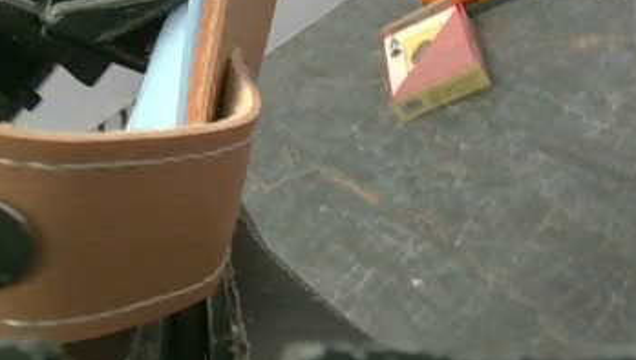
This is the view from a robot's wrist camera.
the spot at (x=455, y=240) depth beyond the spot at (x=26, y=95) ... 8 cm
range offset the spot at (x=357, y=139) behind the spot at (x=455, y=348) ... 17 cm
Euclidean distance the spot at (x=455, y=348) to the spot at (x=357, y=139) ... 21 cm
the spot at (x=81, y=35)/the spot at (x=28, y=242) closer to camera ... the spot at (x=28, y=242)
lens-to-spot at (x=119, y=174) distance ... 7 cm
